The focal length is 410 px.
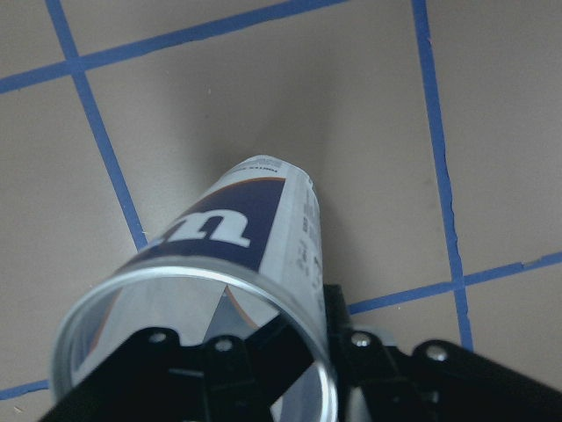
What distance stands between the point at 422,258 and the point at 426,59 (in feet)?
0.501

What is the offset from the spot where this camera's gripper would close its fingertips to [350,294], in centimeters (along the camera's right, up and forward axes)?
(4.0, -3.1, 18.0)

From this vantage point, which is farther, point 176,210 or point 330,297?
point 176,210

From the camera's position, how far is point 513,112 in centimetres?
30.4

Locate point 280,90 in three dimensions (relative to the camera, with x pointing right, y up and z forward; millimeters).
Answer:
(-6, 84, 293)

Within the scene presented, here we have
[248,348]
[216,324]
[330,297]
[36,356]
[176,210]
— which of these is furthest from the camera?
[36,356]

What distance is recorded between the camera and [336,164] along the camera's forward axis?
0.309m

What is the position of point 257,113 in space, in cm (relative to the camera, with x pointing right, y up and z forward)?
(-2.2, 6.9, 29.7)

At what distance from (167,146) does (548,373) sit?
0.383 metres

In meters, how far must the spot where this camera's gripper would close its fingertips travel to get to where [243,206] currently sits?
0.052

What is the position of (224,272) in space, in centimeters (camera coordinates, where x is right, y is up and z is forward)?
(-1.9, -1.9, 12.5)

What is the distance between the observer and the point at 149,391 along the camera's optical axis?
96mm

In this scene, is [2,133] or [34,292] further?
[34,292]

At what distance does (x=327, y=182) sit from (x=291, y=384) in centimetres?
20.9

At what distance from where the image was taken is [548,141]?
31.1 centimetres

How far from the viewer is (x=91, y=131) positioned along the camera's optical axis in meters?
0.296

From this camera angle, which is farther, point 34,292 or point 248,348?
point 34,292

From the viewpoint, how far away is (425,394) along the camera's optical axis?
8.2cm

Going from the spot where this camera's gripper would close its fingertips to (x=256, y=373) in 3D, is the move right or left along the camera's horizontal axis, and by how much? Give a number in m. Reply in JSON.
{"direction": "left", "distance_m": 0.020}

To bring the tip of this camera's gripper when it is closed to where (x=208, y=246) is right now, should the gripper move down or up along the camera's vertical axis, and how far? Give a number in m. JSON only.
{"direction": "up", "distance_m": 0.026}

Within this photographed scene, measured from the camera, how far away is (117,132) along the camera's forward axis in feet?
0.973

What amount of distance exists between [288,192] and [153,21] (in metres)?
0.163

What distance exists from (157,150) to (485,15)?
0.823ft

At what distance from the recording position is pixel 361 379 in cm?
9.8

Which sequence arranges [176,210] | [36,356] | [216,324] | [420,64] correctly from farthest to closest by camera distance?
[36,356], [176,210], [420,64], [216,324]

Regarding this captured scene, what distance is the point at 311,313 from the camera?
13.0 centimetres
